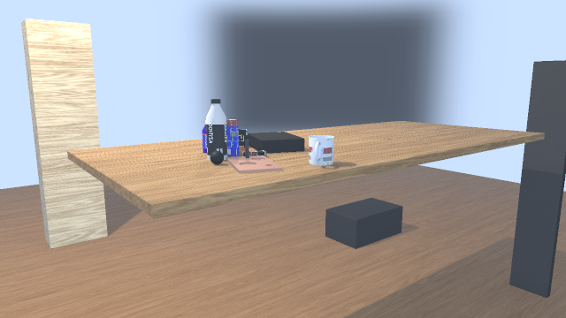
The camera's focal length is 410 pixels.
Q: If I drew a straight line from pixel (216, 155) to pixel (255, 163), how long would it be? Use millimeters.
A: 113
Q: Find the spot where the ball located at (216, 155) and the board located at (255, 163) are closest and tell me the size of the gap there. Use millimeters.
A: 19
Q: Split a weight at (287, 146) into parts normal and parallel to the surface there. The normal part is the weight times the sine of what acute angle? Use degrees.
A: 0
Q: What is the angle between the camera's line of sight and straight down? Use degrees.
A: 79
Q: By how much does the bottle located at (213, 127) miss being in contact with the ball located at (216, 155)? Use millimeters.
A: 39
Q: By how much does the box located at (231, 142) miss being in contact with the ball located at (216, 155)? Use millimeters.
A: 87
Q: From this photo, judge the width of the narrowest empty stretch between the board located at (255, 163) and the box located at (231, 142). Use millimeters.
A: 14
